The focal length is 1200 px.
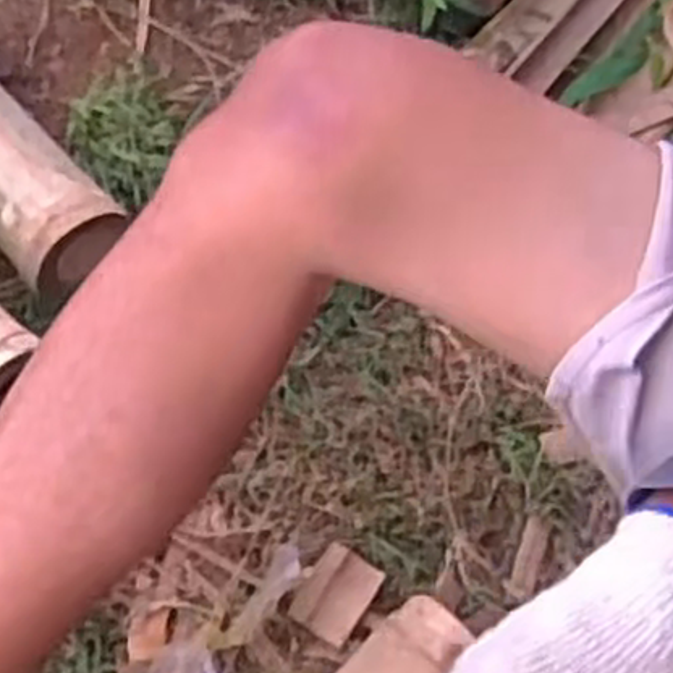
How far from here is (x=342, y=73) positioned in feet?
1.736

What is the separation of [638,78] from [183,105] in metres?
0.365

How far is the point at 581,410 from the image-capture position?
0.570m

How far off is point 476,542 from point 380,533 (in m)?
0.065

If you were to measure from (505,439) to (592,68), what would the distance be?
310mm

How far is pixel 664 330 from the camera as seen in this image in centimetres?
53.4

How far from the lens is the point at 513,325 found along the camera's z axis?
55.6cm

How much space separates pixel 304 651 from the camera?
2.634 feet

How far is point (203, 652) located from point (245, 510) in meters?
0.117

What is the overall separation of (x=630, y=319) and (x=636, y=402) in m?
0.039

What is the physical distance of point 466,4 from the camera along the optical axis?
91.7 centimetres

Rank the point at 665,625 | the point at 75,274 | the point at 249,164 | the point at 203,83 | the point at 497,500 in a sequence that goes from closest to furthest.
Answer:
the point at 665,625
the point at 249,164
the point at 75,274
the point at 497,500
the point at 203,83

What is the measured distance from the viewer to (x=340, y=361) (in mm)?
888

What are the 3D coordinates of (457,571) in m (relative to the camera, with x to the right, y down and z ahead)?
(0.080, 0.156, 0.804)

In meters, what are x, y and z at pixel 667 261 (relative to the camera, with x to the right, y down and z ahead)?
(0.149, -0.034, 0.539)

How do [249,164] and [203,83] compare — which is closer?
[249,164]

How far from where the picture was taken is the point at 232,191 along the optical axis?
52.1cm

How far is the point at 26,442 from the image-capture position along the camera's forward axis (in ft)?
1.802

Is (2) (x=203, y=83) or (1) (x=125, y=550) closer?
(1) (x=125, y=550)

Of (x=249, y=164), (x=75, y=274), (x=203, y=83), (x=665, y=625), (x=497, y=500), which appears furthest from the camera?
(x=203, y=83)

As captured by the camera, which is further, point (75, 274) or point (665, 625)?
point (75, 274)

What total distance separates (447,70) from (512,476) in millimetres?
383

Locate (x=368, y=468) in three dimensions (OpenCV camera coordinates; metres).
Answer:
(0.022, 0.093, 0.853)
